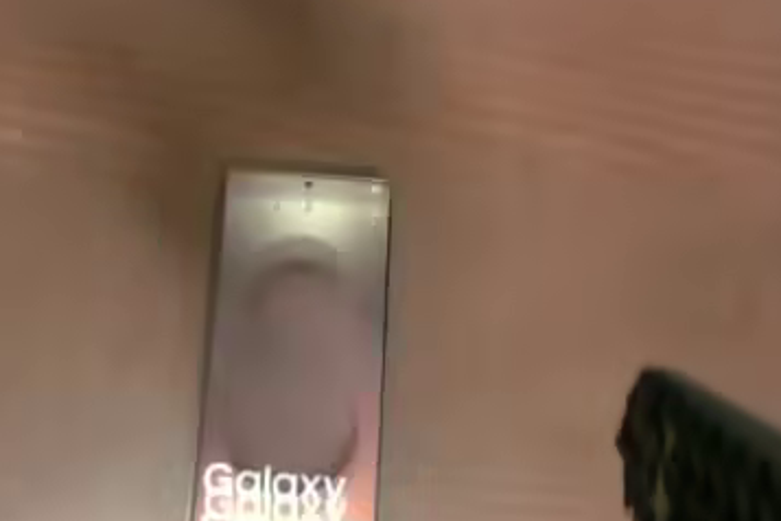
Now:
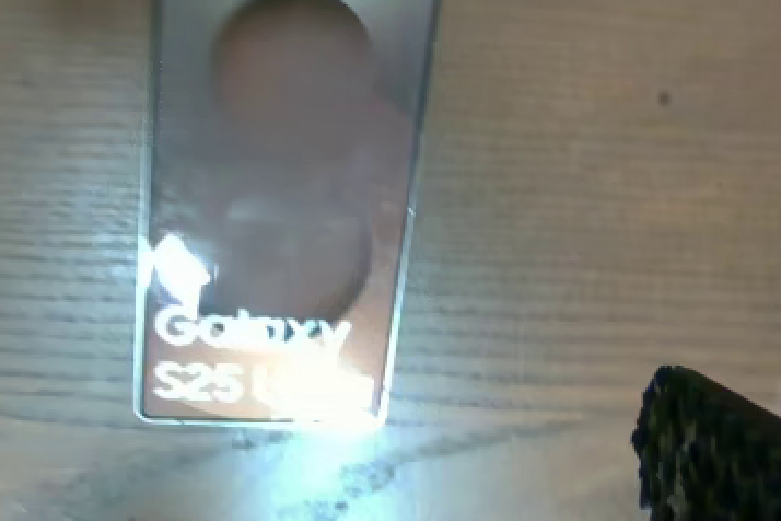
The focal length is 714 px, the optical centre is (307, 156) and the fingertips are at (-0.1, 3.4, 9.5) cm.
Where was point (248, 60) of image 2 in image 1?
[271, 304]
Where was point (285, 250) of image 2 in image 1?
[295, 426]
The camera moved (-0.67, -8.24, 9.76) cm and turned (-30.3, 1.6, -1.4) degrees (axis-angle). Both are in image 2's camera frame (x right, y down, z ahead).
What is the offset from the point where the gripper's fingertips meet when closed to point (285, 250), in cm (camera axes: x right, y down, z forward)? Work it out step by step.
Match in image 1: (295, 426)
Lens distortion: small
Without the rotation = (295, 426) rotated by (30.3, -1.6, 1.4) degrees = (274, 35)
Parallax in y = 35 - 250 = -215 px
Pixels from centre = 35 - 156 = -121 px
Depth = (focal length * move down - pixels from centre * move ahead) / parallax = (714 * (-8.24) - (-121) * 9.76) / (-215) = (-5883.36 - (-1180.96)) / (-215) = -4702.4 / (-215) = 21.9 cm
Right of the camera = (x - centre x) * depth / focal length = (285 - 307) * 21.9 / 714 = -0.7 cm
Down from the camera = (y - centre y) * depth / focal length = (250 - 156) * 21.9 / 714 = 2.9 cm
From the fingertips = (right, down, depth) - fingertips = (-0.7, 2.9, 21.9) - (-0.1, 3.4, 9.5) = (-0.6, -0.5, 12.4) cm
Would the fingertips close on that exact spot? no
